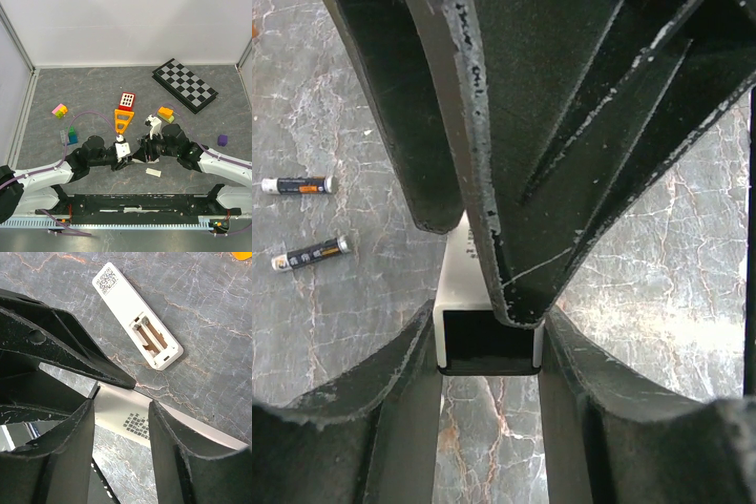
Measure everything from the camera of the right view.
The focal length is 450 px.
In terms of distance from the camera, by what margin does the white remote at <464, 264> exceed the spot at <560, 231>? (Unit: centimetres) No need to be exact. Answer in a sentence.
That's about 4 cm.

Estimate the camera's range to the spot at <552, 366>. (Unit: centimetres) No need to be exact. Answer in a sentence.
It's 10 cm away.

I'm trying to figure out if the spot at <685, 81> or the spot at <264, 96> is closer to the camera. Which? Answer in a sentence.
The nearer one is the spot at <685, 81>.

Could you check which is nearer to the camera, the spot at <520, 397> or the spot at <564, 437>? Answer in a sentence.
The spot at <564, 437> is closer to the camera.

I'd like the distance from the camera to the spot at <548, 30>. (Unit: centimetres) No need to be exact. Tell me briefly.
7 cm.

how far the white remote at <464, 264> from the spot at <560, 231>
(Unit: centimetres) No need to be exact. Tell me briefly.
Roughly 4 cm.

